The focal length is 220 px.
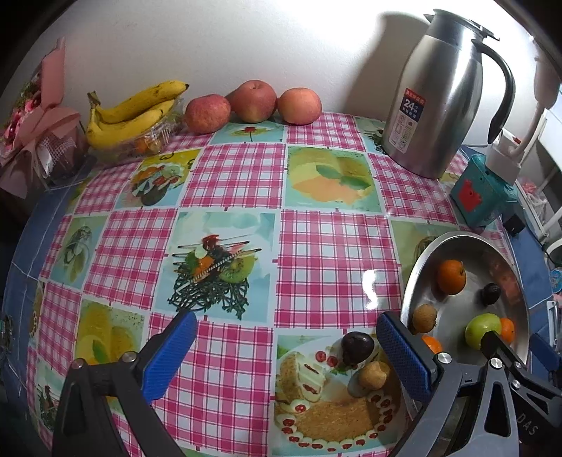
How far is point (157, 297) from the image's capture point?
0.188 metres

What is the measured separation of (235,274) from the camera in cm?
20.1

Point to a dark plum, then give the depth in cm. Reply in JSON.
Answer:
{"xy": [357, 346], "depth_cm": 15.2}

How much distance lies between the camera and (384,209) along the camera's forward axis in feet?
0.783

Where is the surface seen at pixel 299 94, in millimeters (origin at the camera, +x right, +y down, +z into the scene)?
(23, -246, 282)

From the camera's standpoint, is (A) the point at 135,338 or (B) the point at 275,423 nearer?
(B) the point at 275,423

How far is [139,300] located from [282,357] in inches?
6.13

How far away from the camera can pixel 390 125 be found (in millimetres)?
267

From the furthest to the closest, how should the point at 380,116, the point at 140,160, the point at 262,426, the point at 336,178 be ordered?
the point at 380,116 > the point at 140,160 > the point at 336,178 > the point at 262,426

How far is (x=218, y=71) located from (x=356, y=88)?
0.258 meters

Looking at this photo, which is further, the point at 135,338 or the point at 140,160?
the point at 140,160

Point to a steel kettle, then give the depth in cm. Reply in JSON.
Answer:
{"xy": [436, 102], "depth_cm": 17.7}

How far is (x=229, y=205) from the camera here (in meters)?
0.239

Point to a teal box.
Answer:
(483, 197)

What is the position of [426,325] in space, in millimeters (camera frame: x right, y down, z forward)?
(127, 70, 155)

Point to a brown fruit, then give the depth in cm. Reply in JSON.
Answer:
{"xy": [374, 375], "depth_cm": 13.8}

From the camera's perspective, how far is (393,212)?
237mm

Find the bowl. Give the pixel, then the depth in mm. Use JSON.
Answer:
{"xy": [409, 281], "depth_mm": 162}

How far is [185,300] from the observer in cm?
18.7

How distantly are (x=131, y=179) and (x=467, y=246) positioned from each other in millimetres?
480

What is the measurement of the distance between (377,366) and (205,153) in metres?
0.339

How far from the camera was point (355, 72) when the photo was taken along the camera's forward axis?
0.918 ft
